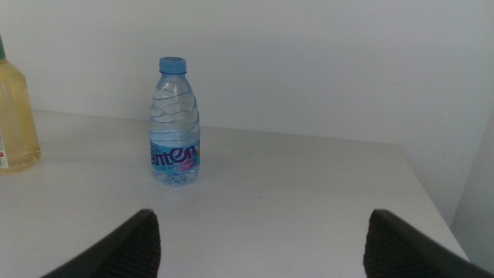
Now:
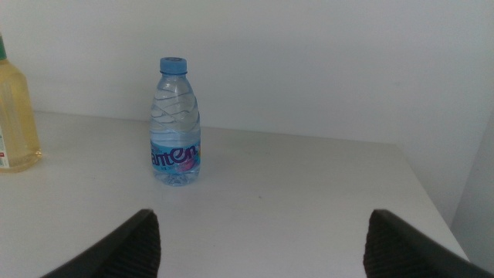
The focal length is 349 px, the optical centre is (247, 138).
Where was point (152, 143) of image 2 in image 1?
[151, 143]
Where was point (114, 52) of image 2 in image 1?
[114, 52]
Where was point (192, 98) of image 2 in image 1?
[192, 98]
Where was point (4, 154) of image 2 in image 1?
[3, 154]
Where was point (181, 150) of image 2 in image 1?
[180, 150]
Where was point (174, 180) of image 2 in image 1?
[173, 180]
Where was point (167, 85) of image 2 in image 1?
[167, 85]
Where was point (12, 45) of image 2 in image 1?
[11, 45]
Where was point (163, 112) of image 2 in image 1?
[162, 112]
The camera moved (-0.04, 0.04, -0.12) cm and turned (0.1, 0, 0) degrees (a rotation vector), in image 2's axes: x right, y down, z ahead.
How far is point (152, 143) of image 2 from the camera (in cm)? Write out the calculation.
Same point in image 1: (151, 143)
Lens distortion: small
With the camera's turn undone = (151, 143) rotated by (-0.1, 0, 0) degrees = (151, 144)
Shift in x = 151 − 152 = -1 px, too small to triangulate
Depth by eye ≈ 46.5 cm
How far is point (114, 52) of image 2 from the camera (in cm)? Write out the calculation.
Same point in image 1: (114, 52)
Lens distortion: small
With the camera's turn undone = (114, 52) rotated by (-0.1, 0, 0) degrees = (114, 53)
Shift in y = 53 − 52 = 1 px, too small to triangulate
Depth by eye ≈ 64.0 cm
